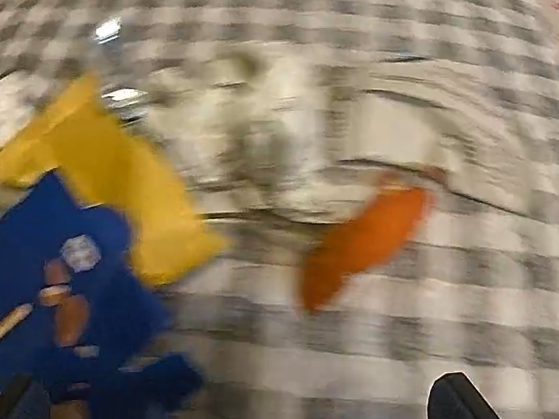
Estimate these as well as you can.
Suppose a bug flipped the camera feed horizontally. Would the orange peel at (360,241) then show up to the left or right of the blue snack wrapper at (71,306)?
Answer: Left.
If this photo were flipped left-to-right, on which side would the blue snack wrapper at (71,306) appear, right or left?
Answer: Right.
To avoid crossing, the arm entering from the image's right edge should take which object, the orange peel at (360,241) or the yellow wrapper at (110,178)?
Answer: The orange peel.
If you swept your gaze across the photo from one side edge to the other, which edge, right or left, should you start from to reach the yellow wrapper at (110,178) as late as possible?
Answer: Right.
